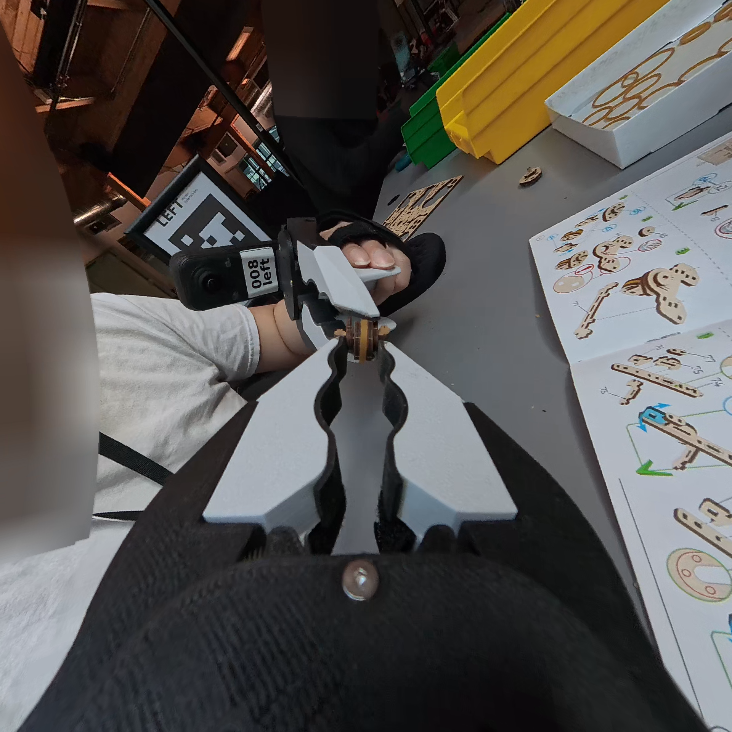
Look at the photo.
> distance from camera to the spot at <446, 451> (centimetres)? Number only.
7.8
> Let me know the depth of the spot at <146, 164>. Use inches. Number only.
179.3
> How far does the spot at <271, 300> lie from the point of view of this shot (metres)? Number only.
0.883
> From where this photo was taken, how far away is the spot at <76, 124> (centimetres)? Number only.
396.1
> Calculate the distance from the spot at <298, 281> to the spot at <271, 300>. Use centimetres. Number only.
69.2
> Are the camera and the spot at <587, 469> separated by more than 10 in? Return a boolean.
False
